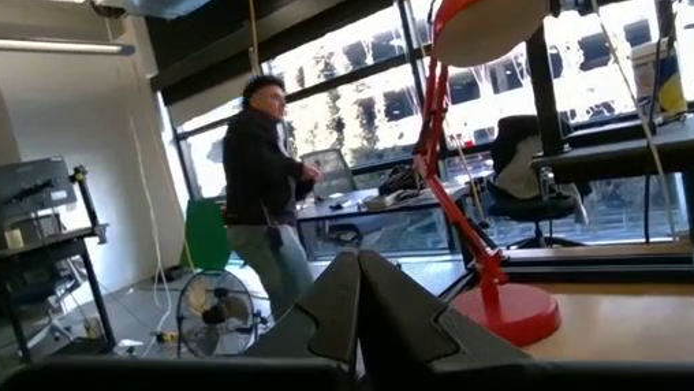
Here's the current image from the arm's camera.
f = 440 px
Q: Pixel <508, 286> — depth? Round it.
A: roughly 67 centimeters
Q: Pixel <523, 107> — depth? Round it.
A: roughly 321 centimeters
Q: Pixel <481, 22> — depth? Round it.
A: roughly 48 centimeters
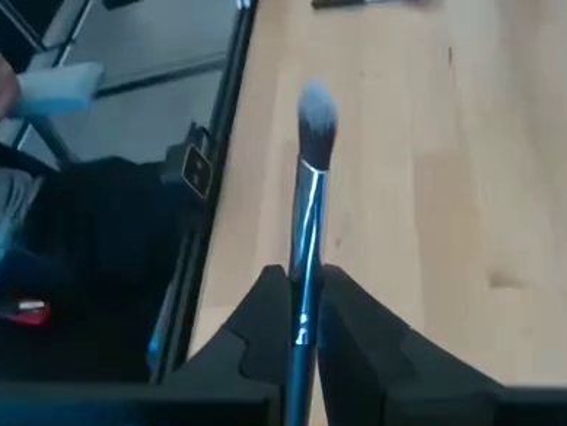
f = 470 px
Q: Pixel <446, 121> — depth? Round it.
A: roughly 43 centimeters
Q: Pixel <19, 35> — depth? Round it.
A: roughly 256 centimeters
Q: Pixel <394, 129> — depth? Round it.
A: roughly 45 centimeters
